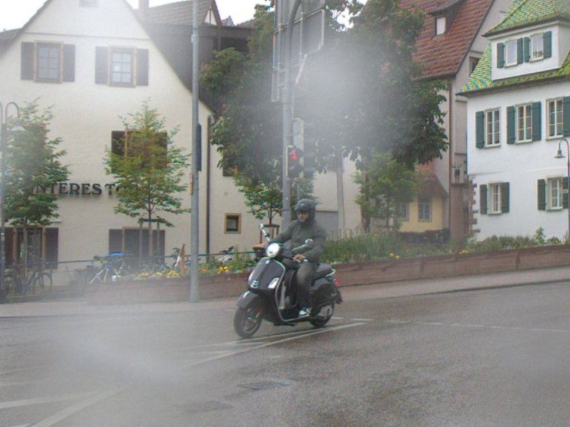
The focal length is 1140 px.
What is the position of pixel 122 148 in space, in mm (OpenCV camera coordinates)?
(-5679, -2204, 40211)

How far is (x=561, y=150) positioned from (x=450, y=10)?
64.0ft

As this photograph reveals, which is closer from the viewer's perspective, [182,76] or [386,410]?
[386,410]

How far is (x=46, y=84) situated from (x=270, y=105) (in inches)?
621

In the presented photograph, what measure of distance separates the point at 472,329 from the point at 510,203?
129 feet

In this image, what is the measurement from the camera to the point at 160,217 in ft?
132

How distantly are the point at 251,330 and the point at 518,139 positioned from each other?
3878 cm

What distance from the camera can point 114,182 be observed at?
40070 mm

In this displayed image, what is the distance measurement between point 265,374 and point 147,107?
31066mm

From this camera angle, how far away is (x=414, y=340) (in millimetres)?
12239

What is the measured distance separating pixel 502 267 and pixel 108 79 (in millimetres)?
19608

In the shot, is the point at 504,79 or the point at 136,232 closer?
the point at 136,232

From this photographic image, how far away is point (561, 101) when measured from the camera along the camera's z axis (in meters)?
49.4

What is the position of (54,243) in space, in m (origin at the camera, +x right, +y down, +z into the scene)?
(-7.93, 1.00, 39.52)

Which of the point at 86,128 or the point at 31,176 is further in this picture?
the point at 86,128

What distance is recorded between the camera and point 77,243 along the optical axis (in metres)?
39.7

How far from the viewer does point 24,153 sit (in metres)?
36.0

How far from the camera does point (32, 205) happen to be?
120 ft

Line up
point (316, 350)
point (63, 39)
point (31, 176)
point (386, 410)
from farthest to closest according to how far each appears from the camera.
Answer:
point (63, 39)
point (31, 176)
point (316, 350)
point (386, 410)

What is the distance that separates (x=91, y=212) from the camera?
1568 inches

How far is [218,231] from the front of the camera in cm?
4082

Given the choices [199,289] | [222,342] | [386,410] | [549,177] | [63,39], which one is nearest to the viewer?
[386,410]

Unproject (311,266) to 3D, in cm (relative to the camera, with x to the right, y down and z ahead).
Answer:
(34, 66, 1489)
